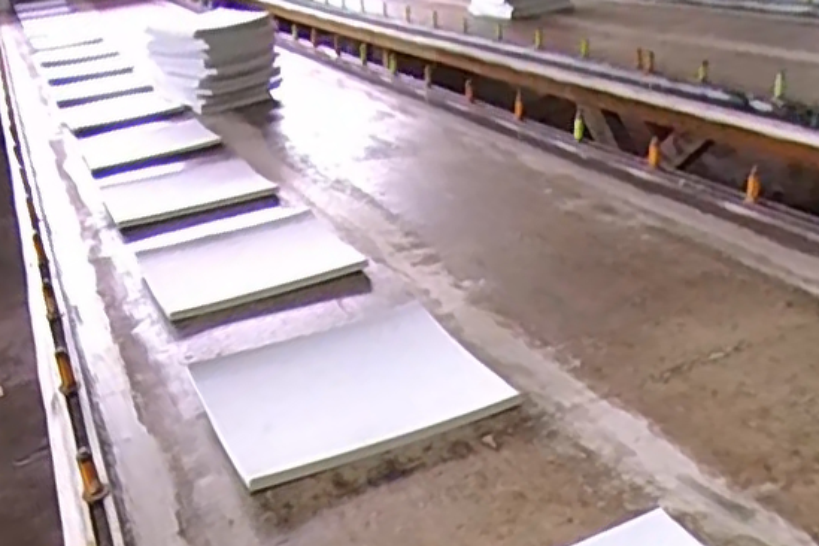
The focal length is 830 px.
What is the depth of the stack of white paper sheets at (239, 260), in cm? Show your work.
Opposite edges: (149, 292), (344, 241)
Actual size ~ 28.3 cm
Apparent size = sqrt((344 - 149)**2 + (292 - 241)**2) = 202 px
Distance = focal length * actual size / apparent size = 830 * 28.3 / 202 = 116.3 cm
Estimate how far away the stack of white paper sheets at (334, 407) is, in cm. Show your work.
Opposite edges: (215, 435), (473, 354)
Actual size ~ 27.2 cm
Apparent size = sqrt((473 - 215)**2 + (435 - 354)**2) = 270 px
Distance = focal length * actual size / apparent size = 830 * 27.2 / 270 = 83.6 cm
